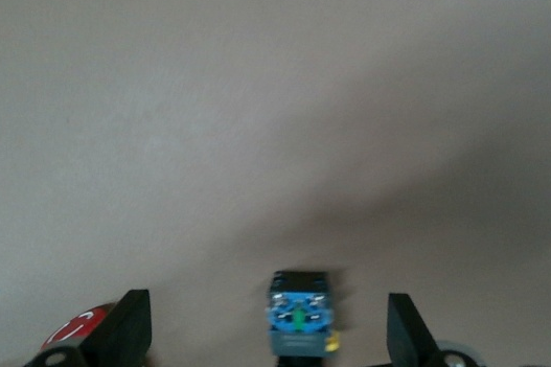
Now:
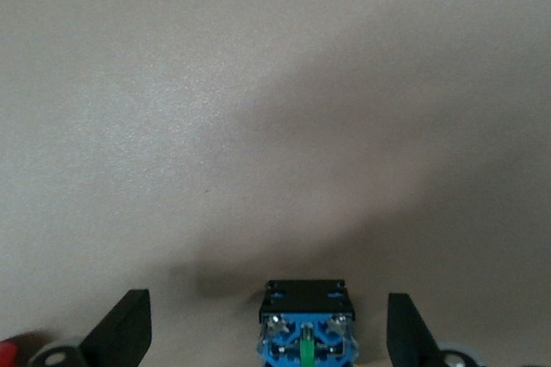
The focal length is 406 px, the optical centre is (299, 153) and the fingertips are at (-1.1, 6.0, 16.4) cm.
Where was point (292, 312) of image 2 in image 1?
[289, 291]
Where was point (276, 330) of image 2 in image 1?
[278, 303]
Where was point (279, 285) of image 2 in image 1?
[282, 274]
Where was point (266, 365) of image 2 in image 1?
[271, 325]
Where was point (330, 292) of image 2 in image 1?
[316, 280]
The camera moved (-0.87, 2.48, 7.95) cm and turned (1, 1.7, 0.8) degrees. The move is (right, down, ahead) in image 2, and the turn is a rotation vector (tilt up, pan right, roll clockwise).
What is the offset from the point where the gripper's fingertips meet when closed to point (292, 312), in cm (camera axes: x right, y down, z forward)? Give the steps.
In image 1: (289, 291)
Lens distortion: small
Corrected for the turn = (289, 291) rotated by (-1, -1.7, -0.8) degrees = (279, 299)
Parallax in x = 279 - 292 = -13 px
Pixels from centre = 279 - 299 = -20 px
Depth = (focal length * move right - pixels from centre * move ahead) / parallax = (406 * (-0.87) - (-20) * 7.95) / (-13) = (-353.22 - (-159)) / (-13) = -194.22 / (-13) = 14.9 cm
Right of the camera = (x - centre x) * depth / focal length = (292 - 299) * 14.9 / 406 = -0.3 cm
Down from the camera = (y - centre y) * depth / focal length = (312 - 153) * 14.9 / 406 = 5.8 cm
Offset = (right, down, depth) - fingertips = (-0.3, 5.8, 14.9) - (-1.1, 6.0, 16.4) = (0.8, -0.2, -1.5) cm
Is that point where the fingertips would close? yes
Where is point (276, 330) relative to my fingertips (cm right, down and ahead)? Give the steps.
In image 1: (278, 303)
Lens distortion: small
Corrected for the turn = (278, 303) rotated by (-1, -1.7, -0.8) degrees = (268, 312)
Parallax in y = 312 - 330 = -18 px
Pixels from centre = 312 - 153 = 159 px
Depth = (focal length * move down - pixels from centre * move ahead) / parallax = (406 * 2.48 - 159 * 7.95) / (-18) = (1006.88 - 1264.05) / (-18) = -257.17 / (-18) = 14.3 cm
Right of the camera = (x - centre x) * depth / focal length = (276 - 299) * 14.3 / 406 = -0.8 cm
Down from the camera = (y - centre y) * depth / focal length = (330 - 153) * 14.3 / 406 = 6.2 cm
Offset = (right, down, depth) - fingertips = (-0.8, 6.2, 14.3) - (-1.1, 6.0, 16.4) = (0.3, 0.2, -2.1) cm
Is that point where the fingertips would close? yes
